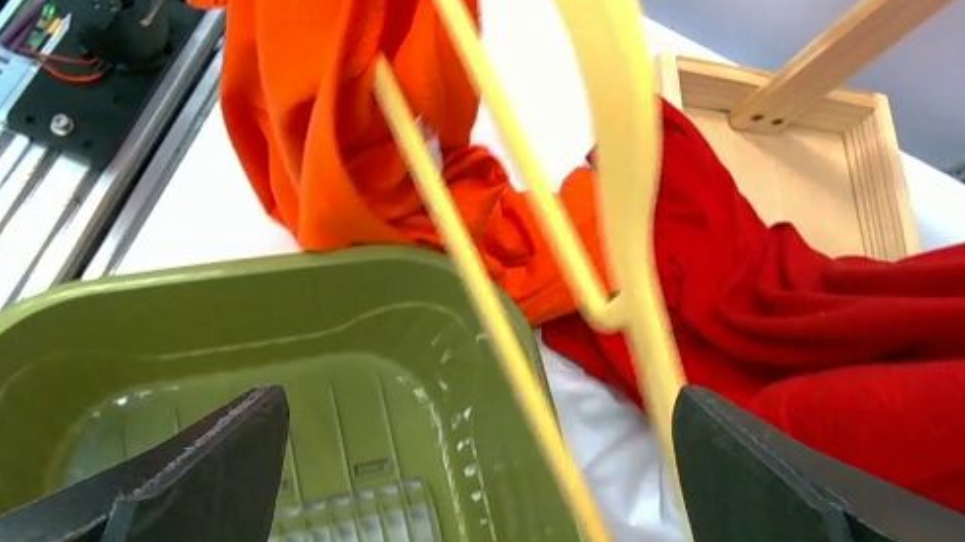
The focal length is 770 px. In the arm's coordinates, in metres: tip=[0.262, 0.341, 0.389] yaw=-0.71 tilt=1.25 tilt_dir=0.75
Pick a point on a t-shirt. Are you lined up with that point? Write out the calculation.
T-shirt: at (312, 22)
Going straight down, the gripper lands at: (300, 535)
Error right in the picture ≈ -0.033 m
Error up in the picture ≈ 0.164 m
Picture right, in the arm's axes = (cos(yaw), sin(yaw)) = (cos(-0.71), sin(-0.71)) = (0.758, -0.652)
Picture up, in the arm's axes = (-sin(yaw), cos(yaw)) = (0.652, 0.758)
Move = error right · picture right + error up · picture up = -0.033 · (0.758, -0.652) + 0.164 · (0.652, 0.758) = (0.082, 0.146) m
New position = tip + move = (0.262, 0.341) + (0.082, 0.146) = (0.344, 0.487) m
Distance to move = √(0.082² + 0.146²) = 0.167 m
Lined up (within 0.02 m)? 0.167 ≥ 0.02, so no
